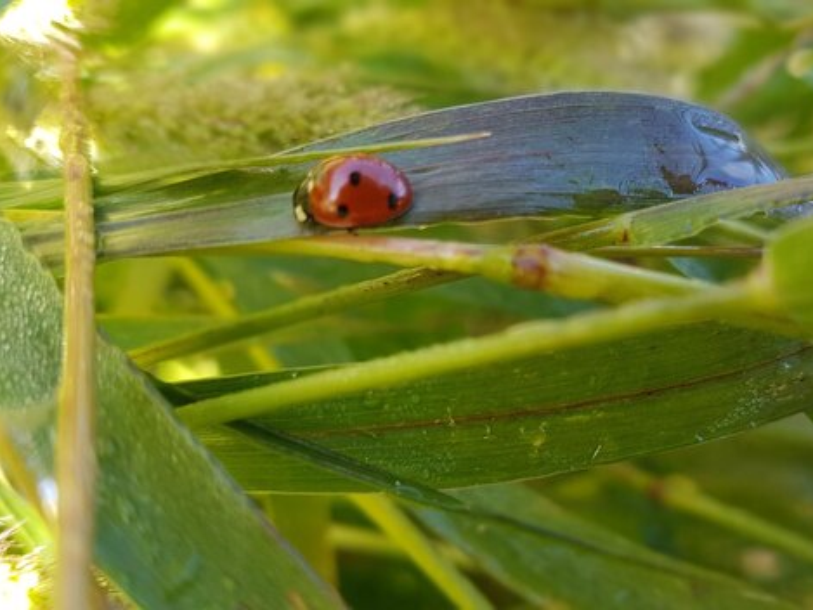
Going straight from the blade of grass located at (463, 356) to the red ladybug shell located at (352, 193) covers 1.5 cm.
